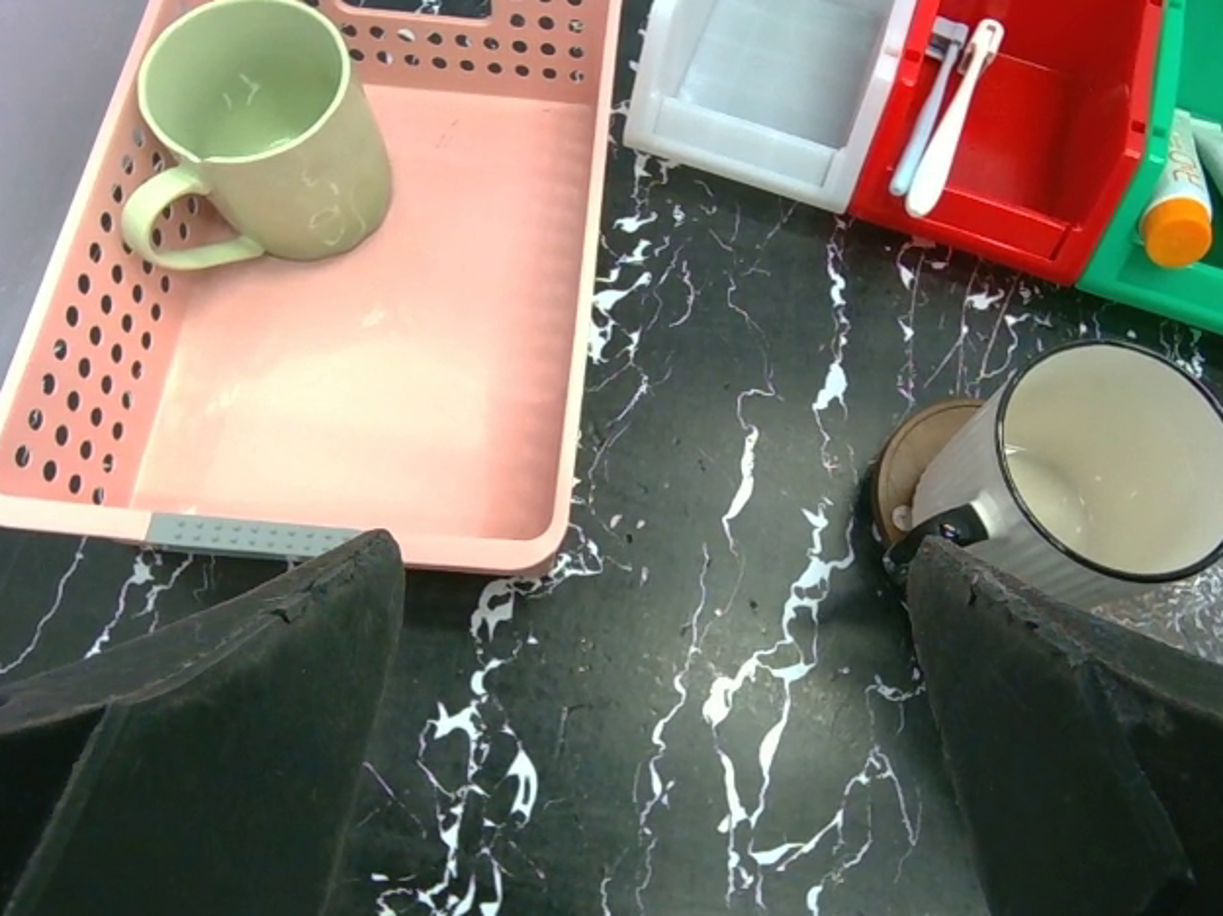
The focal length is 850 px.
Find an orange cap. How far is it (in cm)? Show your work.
Position in the image: (1175, 229)
Endpoints: (1177, 198), (1177, 267)
Apparent size = 267 - 198 = 69 px
Real size ≈ 3.1 cm
Depth = focal length · real size / apparent size = 850 · 3.1 / 69 = 38.2 cm
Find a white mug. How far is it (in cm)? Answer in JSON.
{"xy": [1083, 484], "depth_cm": 34.2}
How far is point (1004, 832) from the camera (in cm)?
10.8
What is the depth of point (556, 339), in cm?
41.7
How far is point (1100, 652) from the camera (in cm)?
9.0
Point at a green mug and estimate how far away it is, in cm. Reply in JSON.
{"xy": [253, 98], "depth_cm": 39.2}
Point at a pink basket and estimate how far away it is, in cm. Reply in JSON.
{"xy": [271, 406], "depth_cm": 39.5}
